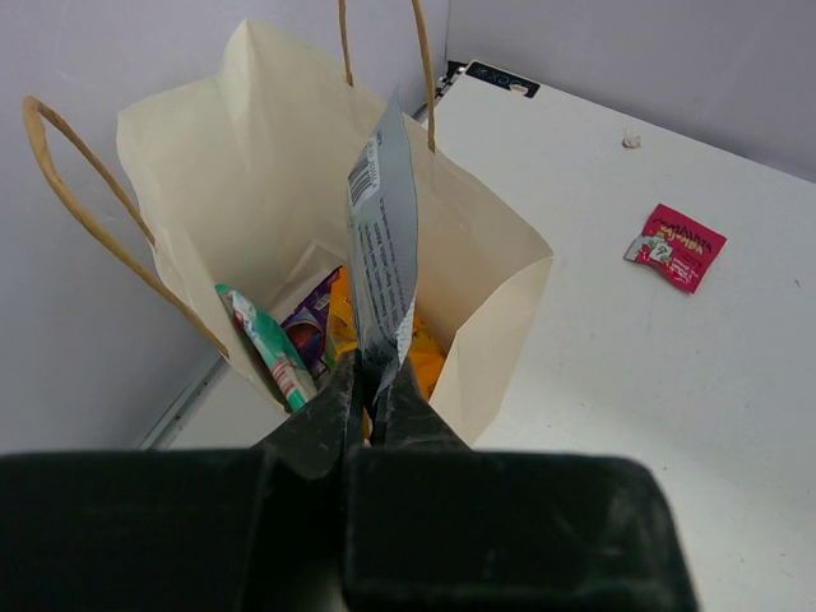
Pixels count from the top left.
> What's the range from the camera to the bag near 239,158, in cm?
about 36 centimeters
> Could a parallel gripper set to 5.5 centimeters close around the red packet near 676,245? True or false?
false
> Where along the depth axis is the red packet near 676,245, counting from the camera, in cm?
about 59 centimeters
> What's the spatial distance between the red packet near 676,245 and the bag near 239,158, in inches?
about 20 inches
